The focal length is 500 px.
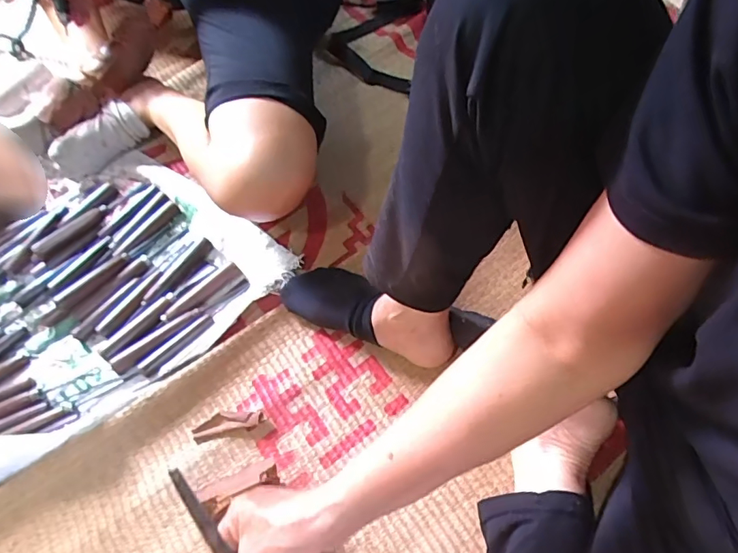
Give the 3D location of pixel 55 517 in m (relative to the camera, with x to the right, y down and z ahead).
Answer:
(-0.330, 0.254, 0.525)

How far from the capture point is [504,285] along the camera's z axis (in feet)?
2.059

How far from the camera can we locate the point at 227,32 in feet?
1.988

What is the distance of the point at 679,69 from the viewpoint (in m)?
0.205

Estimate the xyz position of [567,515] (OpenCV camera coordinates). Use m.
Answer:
(0.175, 0.211, 0.440)

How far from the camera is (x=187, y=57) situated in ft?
2.782

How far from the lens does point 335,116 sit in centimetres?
79.0

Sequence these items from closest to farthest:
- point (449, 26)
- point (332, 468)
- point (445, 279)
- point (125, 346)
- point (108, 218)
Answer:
point (449, 26) < point (445, 279) < point (332, 468) < point (125, 346) < point (108, 218)

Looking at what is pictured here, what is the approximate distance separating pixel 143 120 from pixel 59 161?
0.426 ft

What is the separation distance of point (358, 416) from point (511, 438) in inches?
9.80

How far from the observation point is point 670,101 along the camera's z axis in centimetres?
20.9

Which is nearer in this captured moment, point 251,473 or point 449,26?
point 449,26

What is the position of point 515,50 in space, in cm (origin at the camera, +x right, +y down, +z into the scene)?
(7.1, -11.0, 24.3)

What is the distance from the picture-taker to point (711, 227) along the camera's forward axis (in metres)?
0.213

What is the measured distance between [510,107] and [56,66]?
93.8 cm

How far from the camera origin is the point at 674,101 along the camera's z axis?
0.208 metres

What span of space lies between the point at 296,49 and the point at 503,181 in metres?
0.433

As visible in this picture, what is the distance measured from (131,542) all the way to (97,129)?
1.742ft

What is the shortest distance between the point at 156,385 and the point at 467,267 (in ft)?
1.271

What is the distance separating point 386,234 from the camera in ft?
1.416

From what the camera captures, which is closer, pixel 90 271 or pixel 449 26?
pixel 449 26

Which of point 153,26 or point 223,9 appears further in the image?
point 153,26

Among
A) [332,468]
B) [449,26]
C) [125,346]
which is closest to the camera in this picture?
[449,26]
